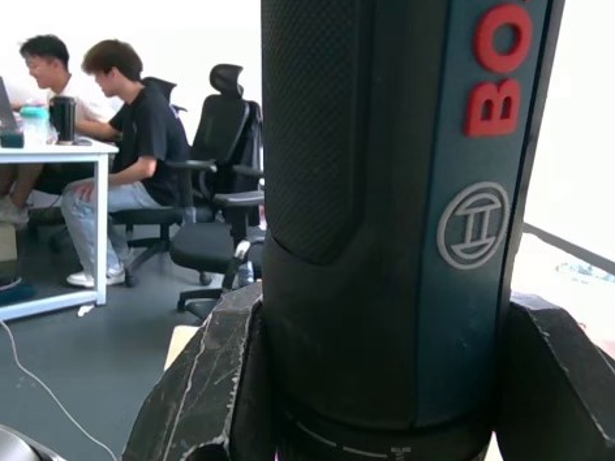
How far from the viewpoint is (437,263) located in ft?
0.20

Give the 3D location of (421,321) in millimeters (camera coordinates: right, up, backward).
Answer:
(15, -12, -64)

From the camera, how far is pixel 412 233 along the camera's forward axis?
6.0 centimetres

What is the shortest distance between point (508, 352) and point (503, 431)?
1.4 cm

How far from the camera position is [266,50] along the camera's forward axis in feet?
0.21

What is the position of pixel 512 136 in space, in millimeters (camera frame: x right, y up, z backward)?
(25, 11, -60)

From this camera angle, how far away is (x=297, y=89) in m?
0.06

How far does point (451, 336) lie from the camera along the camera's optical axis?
0.07m

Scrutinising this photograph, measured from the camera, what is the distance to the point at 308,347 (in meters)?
0.07

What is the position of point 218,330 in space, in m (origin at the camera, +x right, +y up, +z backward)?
(-0.013, -0.015, -0.076)

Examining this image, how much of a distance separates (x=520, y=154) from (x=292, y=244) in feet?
0.10

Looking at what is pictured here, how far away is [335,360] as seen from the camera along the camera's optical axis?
0.07 m

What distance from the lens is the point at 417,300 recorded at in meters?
0.06

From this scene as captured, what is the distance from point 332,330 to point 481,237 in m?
0.02

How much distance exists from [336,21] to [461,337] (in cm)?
4.3

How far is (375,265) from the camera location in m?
0.06

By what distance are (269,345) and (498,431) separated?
0.04 m
